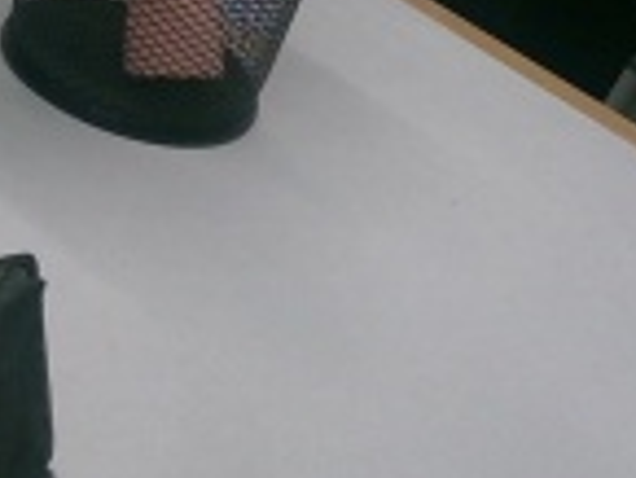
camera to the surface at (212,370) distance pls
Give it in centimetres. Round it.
about 21 cm

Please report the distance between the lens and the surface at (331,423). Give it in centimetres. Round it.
about 21 cm

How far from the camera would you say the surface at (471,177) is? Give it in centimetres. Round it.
about 35 cm

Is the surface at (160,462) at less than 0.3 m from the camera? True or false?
true

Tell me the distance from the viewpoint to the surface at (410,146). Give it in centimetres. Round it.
about 35 cm

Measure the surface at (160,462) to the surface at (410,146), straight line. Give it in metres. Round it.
about 0.19 m

